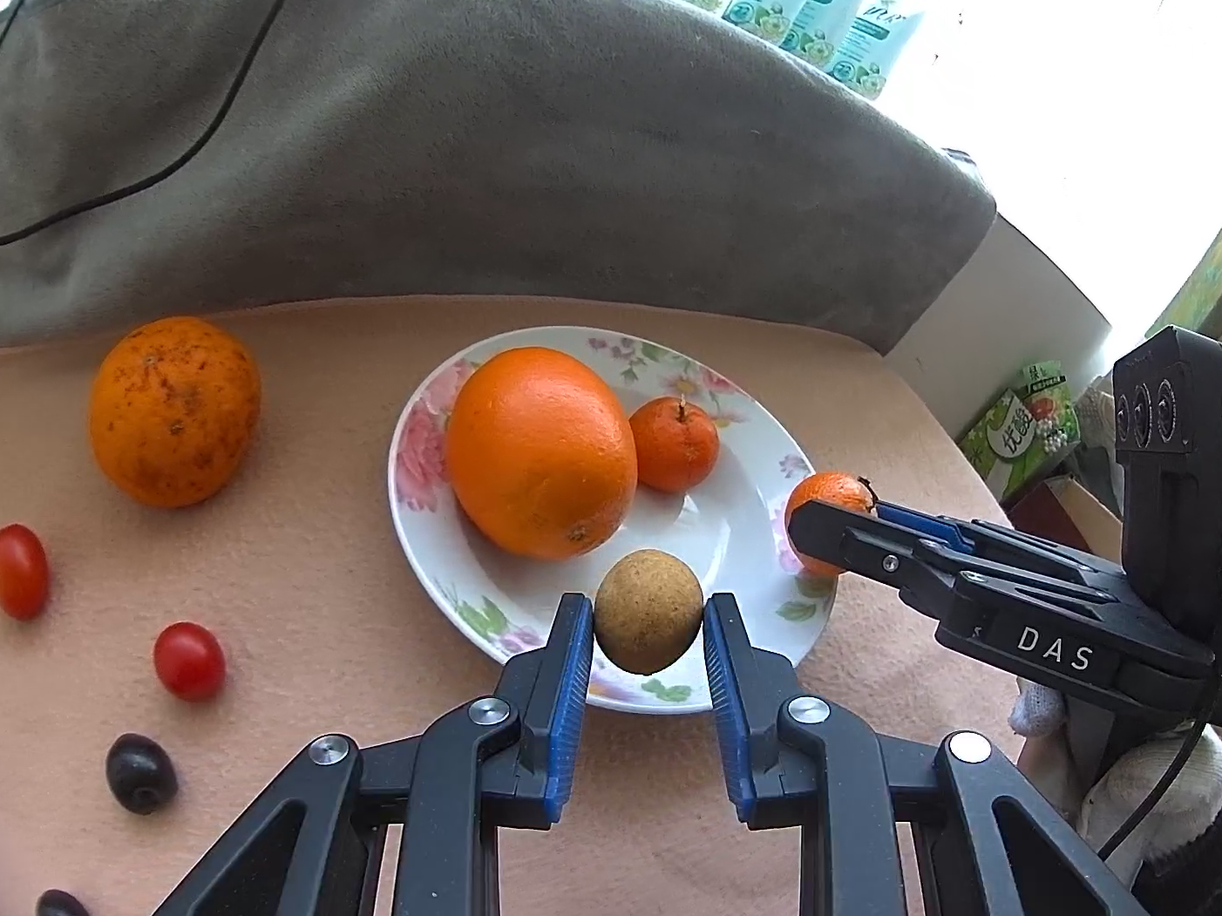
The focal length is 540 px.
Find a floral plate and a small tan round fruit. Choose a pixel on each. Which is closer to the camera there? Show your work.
Floral plate: at (724, 526), depth: about 23.1 cm
Small tan round fruit: at (651, 593), depth: about 11.5 cm
Compare the depths: 11.5 < 23.1
Closer: small tan round fruit
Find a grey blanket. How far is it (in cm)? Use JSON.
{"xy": [452, 114], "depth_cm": 16.8}
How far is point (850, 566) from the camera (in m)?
0.159
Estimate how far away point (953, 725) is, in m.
0.204
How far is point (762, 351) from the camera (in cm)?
34.6
